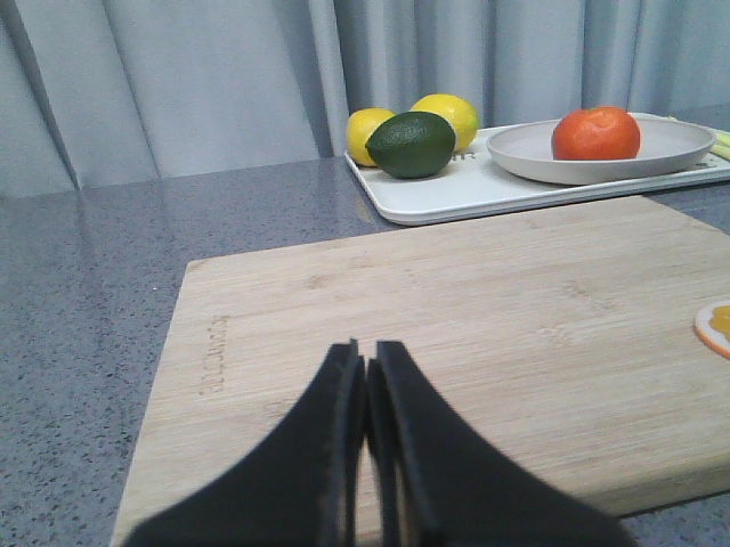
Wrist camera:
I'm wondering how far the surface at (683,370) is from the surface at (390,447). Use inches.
Approximately 7.2 inches
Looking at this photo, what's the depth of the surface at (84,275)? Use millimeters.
Approximately 414 millimeters
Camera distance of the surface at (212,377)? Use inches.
Approximately 9.7 inches
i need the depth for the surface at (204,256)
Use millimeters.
Approximately 425 millimeters
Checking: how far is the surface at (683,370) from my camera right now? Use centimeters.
Approximately 22.4 centimeters
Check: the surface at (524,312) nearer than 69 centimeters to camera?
Yep
